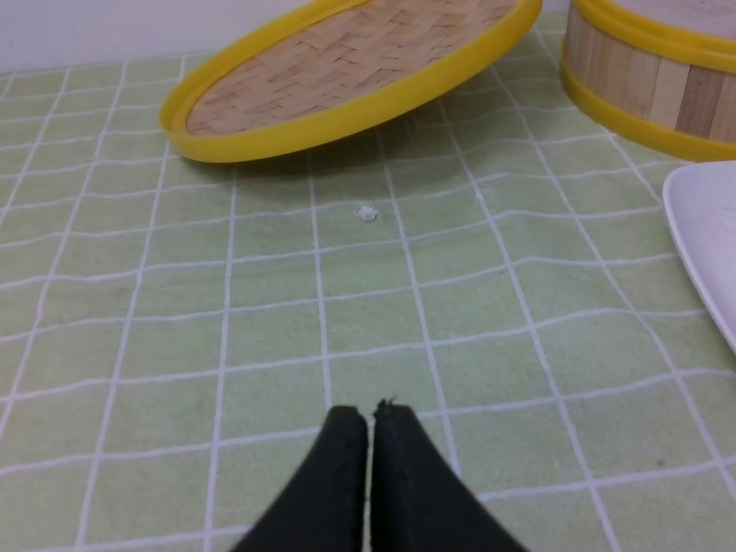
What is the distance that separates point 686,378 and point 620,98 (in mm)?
208

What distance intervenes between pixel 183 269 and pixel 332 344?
0.336 feet

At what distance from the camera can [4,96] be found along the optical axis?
563mm

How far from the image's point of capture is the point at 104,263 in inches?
15.00

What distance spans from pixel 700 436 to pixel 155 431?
0.219 meters

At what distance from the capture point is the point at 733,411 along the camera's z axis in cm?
27.8

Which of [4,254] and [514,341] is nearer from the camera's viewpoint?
[514,341]

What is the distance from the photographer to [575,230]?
1.219 feet

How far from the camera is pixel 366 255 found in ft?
1.209

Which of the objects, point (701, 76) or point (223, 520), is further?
point (701, 76)

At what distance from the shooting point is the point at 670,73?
15.61 inches

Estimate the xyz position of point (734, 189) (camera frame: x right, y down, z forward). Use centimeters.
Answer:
(18.9, -4.5, 36.5)

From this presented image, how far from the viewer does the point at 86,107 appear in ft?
1.748

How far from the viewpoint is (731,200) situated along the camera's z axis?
0.362m

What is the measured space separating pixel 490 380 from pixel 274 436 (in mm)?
95

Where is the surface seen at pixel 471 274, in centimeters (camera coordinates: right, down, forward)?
(5.2, -0.1, 35.1)

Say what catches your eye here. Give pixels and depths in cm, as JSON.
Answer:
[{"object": "basket", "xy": [689, 100], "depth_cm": 39.7}]

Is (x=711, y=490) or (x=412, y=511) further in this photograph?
(x=711, y=490)
